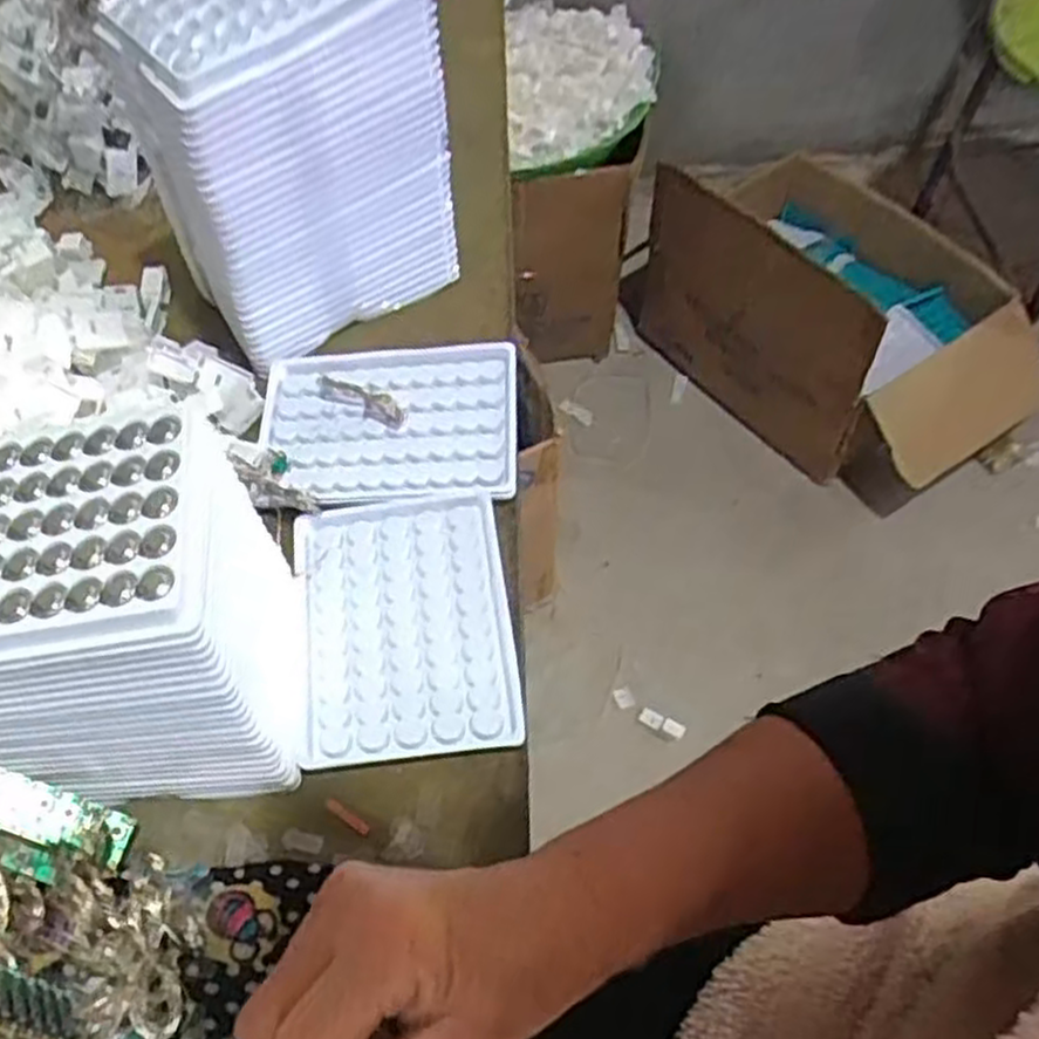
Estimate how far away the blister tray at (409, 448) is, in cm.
46.6
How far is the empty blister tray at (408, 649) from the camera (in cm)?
41.0
